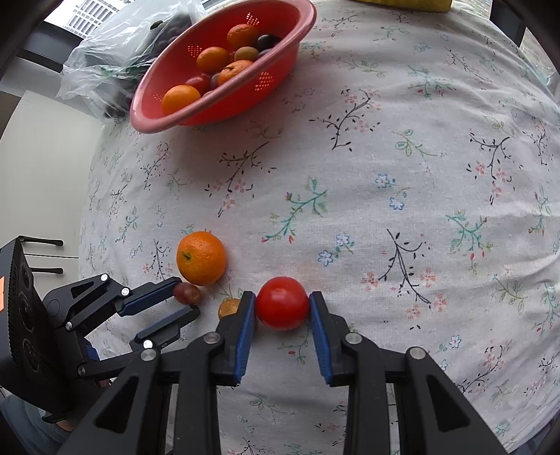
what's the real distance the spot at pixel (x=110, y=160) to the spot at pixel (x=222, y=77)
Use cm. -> 25.6
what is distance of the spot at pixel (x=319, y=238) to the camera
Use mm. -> 132
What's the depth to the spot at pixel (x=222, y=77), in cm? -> 15.3
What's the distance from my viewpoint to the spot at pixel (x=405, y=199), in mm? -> 115
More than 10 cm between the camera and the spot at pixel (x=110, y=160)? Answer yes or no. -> yes
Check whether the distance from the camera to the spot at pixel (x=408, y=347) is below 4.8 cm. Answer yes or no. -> no
